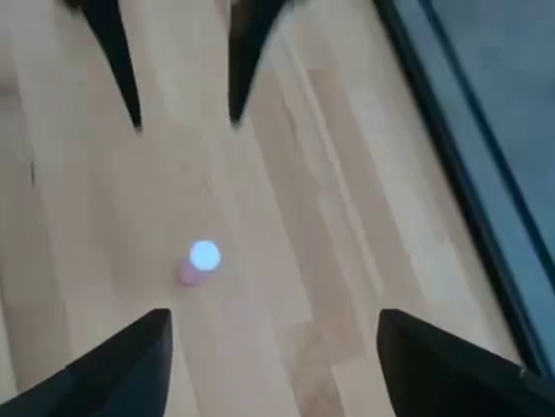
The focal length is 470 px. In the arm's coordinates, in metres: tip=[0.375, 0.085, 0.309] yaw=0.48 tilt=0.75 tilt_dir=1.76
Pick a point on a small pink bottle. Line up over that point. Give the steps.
Small pink bottle: at (201, 264)
Where the gripper would land: (141, 402)
Error right in the picture ≈ 0.037 m
Error up in the picture ≈ 0.109 m
Picture right, in the arm's axes = (cos(yaw), sin(yaw)) = (cos(0.48), sin(0.48)) = (0.887, 0.462)
Picture up, in the arm's axes = (-sin(yaw), cos(yaw)) = (-0.462, 0.887)
Move = error right × picture right + error up × picture up = 0.037 × (0.887, 0.462) + 0.109 × (-0.462, 0.887) = (-0.018, 0.114) m
Goal = tip + move = (0.375, 0.085) + (-0.018, 0.114) = (0.357, 0.199) m
Length of the move = √((-0.018)² + 0.114²) = 0.115 m
Lined up already (within 0.02 m)? 0.115 ≥ 0.02, so no
